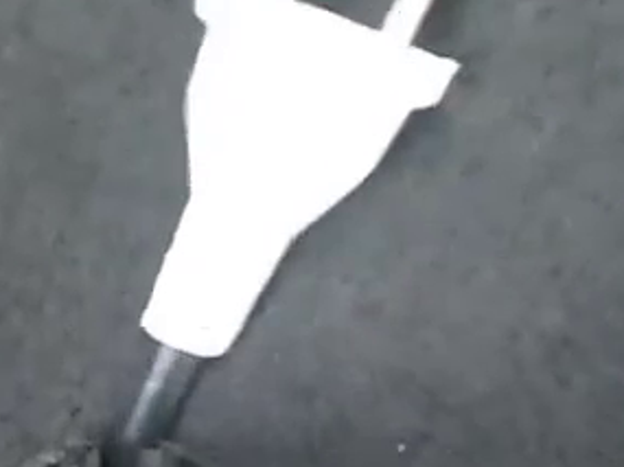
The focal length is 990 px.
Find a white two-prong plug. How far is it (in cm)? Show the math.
Position in the image: (303, 93)
Opposite edges: (197, 15), (374, 165)
Span in the image = √((374 - 197)² + (165 - 15)²) = 232 px
Physical span ≈ 2.4 cm
Depth = focal length · physical span / span in the image = 990 · 2.4 / 232 = 10.2 cm
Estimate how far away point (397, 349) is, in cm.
11.2
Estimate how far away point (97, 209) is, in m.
0.111
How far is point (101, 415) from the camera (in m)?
0.116
